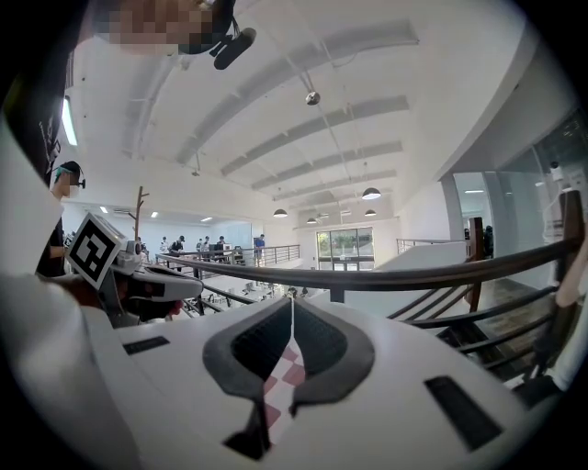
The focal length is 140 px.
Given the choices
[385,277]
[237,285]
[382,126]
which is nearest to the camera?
[385,277]

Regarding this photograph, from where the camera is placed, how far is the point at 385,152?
126.44 inches

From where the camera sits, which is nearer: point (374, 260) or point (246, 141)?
point (246, 141)

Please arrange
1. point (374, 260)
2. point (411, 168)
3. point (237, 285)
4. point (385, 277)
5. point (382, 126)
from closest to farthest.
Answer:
point (385, 277) < point (382, 126) < point (411, 168) < point (237, 285) < point (374, 260)

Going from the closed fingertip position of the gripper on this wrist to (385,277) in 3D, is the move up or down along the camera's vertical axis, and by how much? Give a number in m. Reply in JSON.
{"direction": "down", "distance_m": 0.118}

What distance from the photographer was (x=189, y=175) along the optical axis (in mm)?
3792

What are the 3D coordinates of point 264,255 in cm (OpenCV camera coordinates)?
(-126.7, 97.8, 570.6)

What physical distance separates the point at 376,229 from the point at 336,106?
4879 mm

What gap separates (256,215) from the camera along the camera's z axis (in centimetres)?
586.2

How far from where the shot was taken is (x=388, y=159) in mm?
3607

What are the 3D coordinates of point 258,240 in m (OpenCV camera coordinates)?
(-1.490, 0.318, 5.679)

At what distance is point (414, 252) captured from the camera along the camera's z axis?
1.48 metres

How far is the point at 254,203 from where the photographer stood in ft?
19.13

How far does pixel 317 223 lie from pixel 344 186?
207.3cm

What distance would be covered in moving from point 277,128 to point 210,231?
15.636 ft

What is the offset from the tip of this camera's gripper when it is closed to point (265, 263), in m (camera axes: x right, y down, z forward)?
(-1.187, 1.279, 5.599)

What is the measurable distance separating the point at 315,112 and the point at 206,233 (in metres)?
5.74

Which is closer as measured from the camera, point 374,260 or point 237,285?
point 237,285

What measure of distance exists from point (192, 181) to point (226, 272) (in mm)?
4673

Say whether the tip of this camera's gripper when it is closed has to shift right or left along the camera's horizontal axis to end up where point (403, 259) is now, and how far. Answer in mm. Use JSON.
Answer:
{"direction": "right", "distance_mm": 1473}

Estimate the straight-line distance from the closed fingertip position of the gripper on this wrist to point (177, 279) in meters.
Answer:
0.16

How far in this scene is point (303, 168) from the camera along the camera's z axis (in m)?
4.53

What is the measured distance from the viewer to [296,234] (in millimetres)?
6857

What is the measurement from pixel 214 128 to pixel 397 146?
466.5 centimetres

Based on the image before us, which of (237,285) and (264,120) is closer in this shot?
(264,120)

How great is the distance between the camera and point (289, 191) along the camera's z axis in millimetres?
6339

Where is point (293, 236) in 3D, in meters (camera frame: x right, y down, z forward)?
(-0.034, 0.191, 6.754)
